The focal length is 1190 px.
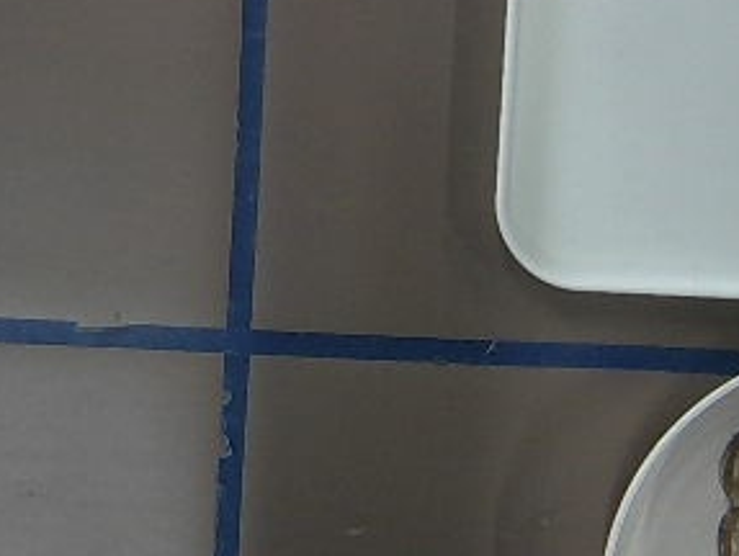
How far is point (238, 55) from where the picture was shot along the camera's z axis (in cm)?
46.9

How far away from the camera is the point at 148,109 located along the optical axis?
0.466 metres

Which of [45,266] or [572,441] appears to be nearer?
[45,266]

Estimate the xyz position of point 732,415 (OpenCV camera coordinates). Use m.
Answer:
(0.143, 0.055, 0.494)

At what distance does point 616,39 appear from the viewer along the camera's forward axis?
0.486 meters

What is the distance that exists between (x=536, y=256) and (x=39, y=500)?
220 millimetres

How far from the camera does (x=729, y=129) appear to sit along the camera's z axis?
493 mm

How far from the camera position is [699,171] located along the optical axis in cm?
49.2

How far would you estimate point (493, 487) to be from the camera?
0.489m

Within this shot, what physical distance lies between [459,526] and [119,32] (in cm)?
23.9

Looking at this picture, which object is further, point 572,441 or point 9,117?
point 572,441

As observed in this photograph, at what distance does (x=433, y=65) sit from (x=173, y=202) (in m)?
0.117

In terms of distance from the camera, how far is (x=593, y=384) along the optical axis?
49.3cm

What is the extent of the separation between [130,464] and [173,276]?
7.7cm

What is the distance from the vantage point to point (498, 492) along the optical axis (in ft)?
1.605

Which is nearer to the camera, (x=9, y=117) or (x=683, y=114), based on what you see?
(x=9, y=117)

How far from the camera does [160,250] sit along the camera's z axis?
468 mm

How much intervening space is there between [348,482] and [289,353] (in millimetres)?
57

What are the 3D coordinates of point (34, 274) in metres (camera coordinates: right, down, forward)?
(-0.132, -0.001, 0.463)

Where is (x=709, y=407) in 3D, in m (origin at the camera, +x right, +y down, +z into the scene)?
(0.129, 0.050, 0.475)

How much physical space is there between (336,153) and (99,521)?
175 millimetres
